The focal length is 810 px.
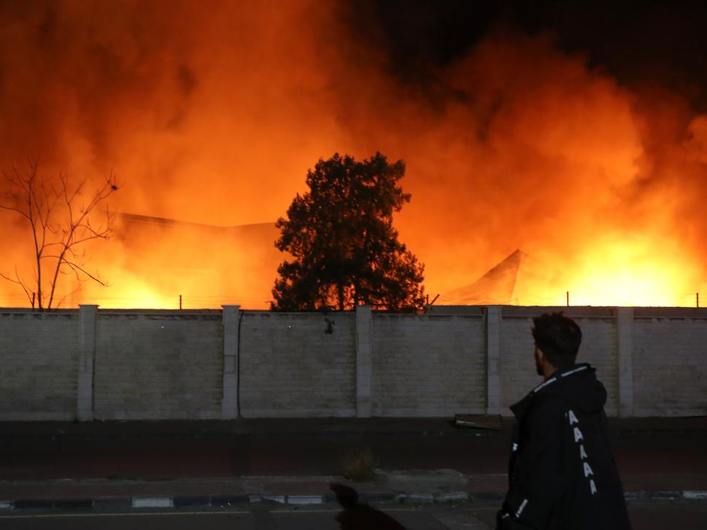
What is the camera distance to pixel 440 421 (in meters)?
19.1

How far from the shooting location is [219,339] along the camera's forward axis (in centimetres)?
1909

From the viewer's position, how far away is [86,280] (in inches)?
1367

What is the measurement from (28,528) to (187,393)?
1089 cm

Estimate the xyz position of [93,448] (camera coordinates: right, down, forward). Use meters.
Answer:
(-4.76, 3.37, 14.80)

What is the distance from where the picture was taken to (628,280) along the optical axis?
41.0 m

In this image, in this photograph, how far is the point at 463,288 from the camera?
37.5 metres

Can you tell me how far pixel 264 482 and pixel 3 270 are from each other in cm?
3013

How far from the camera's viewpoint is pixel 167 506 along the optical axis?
9.16 metres

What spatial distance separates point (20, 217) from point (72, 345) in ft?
67.6

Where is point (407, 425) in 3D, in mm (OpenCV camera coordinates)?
(1221, 3632, 18280)

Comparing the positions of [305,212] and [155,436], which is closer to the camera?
[155,436]

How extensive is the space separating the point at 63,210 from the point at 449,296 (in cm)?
1817

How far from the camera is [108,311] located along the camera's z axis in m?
18.8

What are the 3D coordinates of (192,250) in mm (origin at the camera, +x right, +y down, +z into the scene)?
(-7494, -669, 37608)

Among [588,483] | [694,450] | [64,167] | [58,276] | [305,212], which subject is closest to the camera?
[588,483]

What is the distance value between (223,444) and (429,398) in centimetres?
594

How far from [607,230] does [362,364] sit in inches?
1107

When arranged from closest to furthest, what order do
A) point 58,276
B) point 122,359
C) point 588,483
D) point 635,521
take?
point 588,483, point 635,521, point 122,359, point 58,276

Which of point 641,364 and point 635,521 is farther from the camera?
point 641,364

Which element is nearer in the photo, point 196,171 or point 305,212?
point 305,212

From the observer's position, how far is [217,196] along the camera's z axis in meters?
47.2

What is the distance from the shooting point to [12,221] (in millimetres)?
36614
